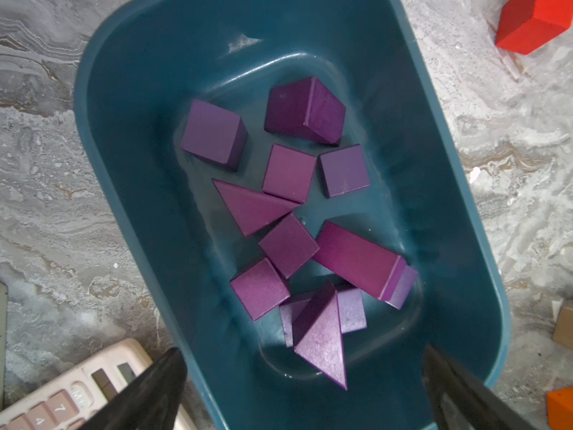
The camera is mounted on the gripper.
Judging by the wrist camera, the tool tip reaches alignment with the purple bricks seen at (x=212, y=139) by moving up.
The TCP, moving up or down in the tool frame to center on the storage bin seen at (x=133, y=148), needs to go 6.1 centimeters up.
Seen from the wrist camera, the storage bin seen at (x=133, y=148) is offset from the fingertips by 9.4 centimeters left.
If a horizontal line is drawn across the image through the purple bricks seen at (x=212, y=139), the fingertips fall below it.
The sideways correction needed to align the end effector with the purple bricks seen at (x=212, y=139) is 5.5 centimeters left.
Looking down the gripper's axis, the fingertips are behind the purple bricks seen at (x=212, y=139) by 8.7 centimeters.
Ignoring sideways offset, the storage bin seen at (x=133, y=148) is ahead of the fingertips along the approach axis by 7.4 centimeters.
